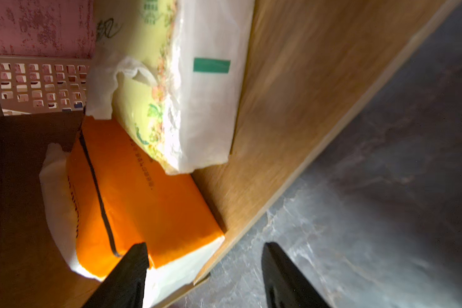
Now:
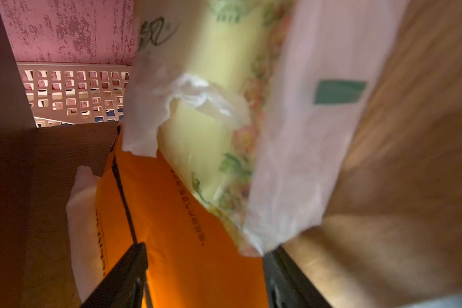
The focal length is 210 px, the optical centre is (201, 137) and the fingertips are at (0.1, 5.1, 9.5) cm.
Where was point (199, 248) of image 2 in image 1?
[149, 191]
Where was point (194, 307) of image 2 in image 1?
[145, 226]
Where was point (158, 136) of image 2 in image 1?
[112, 103]
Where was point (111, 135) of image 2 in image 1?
[79, 123]
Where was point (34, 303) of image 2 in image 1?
[11, 260]
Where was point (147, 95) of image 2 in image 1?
[102, 73]
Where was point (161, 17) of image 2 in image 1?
[111, 18]
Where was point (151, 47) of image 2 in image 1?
[105, 39]
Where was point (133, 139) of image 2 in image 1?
[94, 106]
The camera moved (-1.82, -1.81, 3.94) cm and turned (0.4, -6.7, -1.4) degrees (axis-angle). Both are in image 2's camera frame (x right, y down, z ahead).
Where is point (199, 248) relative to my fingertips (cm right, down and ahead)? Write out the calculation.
Match in image 1: (149, 191)
Lens distortion: small
With the camera's turn undone = (149, 191) rotated by (-0.4, 6.7, 1.4) degrees = (173, 190)
Parallax in y = 190 − 248 = -58 px
Pixels from centre = 190 − 137 = 53 px
Depth = (focal length × move down − pixels from centre × move ahead) / parallax = (210 × (-1.81) − 53 × 3.94) / (-58) = (-380.1 − 208.82) / (-58) = -588.92 / (-58) = 10.2 cm
Right of the camera ≈ -0.1 cm
Down from the camera ≈ 5.1 cm
Offset = (right, down, depth) − fingertips = (-0.1, 5.1, 10.2) − (0.1, 5.1, 9.5) = (-0.2, 0.0, 0.7) cm
Between the fingers? maybe
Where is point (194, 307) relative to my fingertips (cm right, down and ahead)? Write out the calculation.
Match in image 1: (145, 226)
Lens distortion: small
With the camera's turn undone = (145, 226) rotated by (-0.4, 6.7, 1.4) degrees = (168, 224)
Parallax in y = 224 − 307 = -83 px
Pixels from centre = 224 − 137 = 87 px
Depth = (focal length × move down − pixels from centre × move ahead) / parallax = (210 × (-1.81) − 87 × 3.94) / (-83) = (-380.1 − 342.78) / (-83) = -722.88 / (-83) = 8.7 cm
Right of the camera ≈ -0.3 cm
Down from the camera ≈ 6.6 cm
Offset = (right, down, depth) − fingertips = (-0.3, 6.6, 8.7) − (0.1, 5.1, 9.5) = (-0.4, 1.5, -0.8) cm
Between the fingers? maybe
